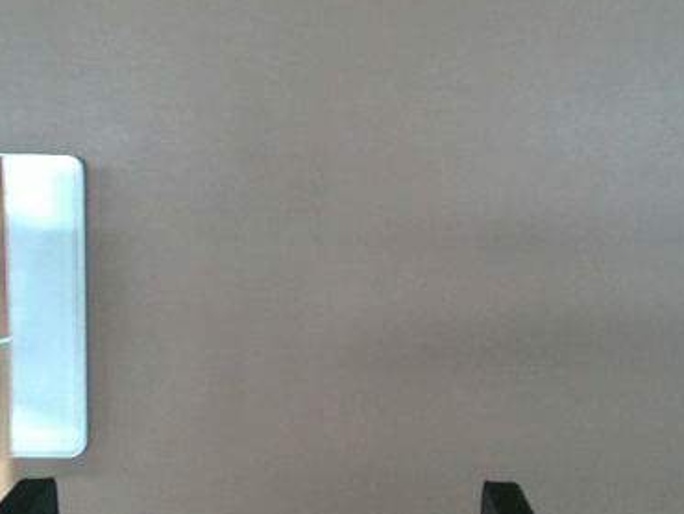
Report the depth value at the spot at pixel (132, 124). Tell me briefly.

Roughly 55.4cm.

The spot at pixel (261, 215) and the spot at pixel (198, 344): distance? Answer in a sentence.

It comes to 11.7cm.

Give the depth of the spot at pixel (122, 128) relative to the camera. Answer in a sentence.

I'd estimate 55.4cm.

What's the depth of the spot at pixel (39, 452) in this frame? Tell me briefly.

Depth: 56.9cm.

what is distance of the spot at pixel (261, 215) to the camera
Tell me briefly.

Estimated at 57.1cm.

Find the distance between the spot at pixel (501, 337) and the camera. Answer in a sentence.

I'd say 59.8cm.

